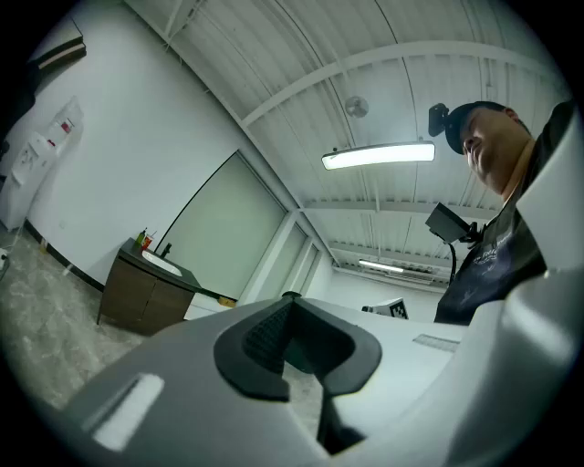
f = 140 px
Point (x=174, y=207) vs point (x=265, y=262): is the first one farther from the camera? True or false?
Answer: false
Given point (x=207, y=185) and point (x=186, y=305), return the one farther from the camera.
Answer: point (x=207, y=185)
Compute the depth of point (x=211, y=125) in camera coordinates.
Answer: 133 cm
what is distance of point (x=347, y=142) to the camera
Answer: 138 cm
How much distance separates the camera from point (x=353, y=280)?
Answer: 401 cm
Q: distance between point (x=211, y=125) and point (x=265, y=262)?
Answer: 221 cm
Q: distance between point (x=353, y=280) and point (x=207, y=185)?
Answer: 448 cm
